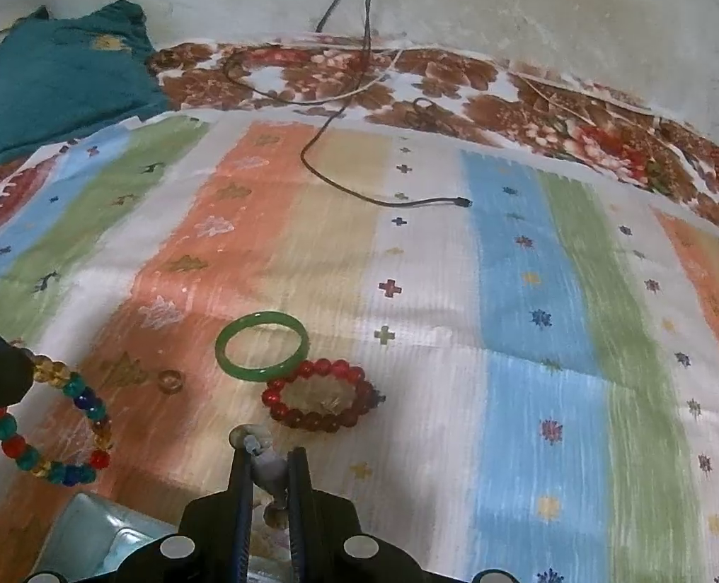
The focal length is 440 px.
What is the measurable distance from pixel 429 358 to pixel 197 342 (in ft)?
0.60

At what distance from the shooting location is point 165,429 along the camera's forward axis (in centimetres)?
26.6

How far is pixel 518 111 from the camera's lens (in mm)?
732

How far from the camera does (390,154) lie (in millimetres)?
575

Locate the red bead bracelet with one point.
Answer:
(322, 394)

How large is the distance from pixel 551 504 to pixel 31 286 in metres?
0.50

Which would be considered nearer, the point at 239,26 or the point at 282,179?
the point at 282,179

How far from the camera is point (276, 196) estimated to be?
1.575 ft

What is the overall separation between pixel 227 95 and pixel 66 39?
47.4 centimetres

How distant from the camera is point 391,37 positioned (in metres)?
0.85

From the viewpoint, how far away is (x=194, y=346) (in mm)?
322

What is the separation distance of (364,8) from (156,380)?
2.888 ft

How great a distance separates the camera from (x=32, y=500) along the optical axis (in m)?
0.20

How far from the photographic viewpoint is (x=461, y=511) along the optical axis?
0.25 metres

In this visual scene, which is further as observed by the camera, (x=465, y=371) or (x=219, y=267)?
(x=219, y=267)

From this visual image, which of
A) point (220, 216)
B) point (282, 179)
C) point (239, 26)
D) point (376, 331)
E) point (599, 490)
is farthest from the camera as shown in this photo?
point (239, 26)

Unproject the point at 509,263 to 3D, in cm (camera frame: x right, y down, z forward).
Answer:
(15.3, -3.2, 42.8)

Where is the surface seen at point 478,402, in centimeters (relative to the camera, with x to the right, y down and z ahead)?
(9.0, 7.8, 30.5)
